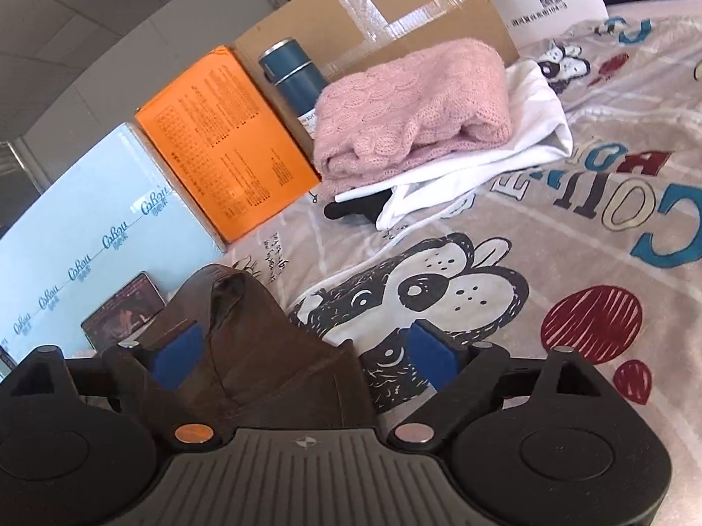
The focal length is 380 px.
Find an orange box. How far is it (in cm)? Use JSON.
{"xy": [221, 142], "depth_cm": 59.1}
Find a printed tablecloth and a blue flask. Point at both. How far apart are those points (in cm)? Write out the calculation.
Printed tablecloth: pixel (542, 212), depth ~ 20.3 cm
Blue flask: pixel (296, 77), depth ~ 48.6 cm
Offset across the image ~ 26.0 cm
Depth offset = 48.6 - 20.3 = 28.3 cm
Distance = sqrt(offset across the image**2 + depth offset**2) = sqrt(26.0**2 + 28.3**2) = 38.4 cm
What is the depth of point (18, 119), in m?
2.943
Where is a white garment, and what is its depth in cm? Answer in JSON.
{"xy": [492, 152], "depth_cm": 27.1}
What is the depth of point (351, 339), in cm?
22.8
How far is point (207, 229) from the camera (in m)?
0.605
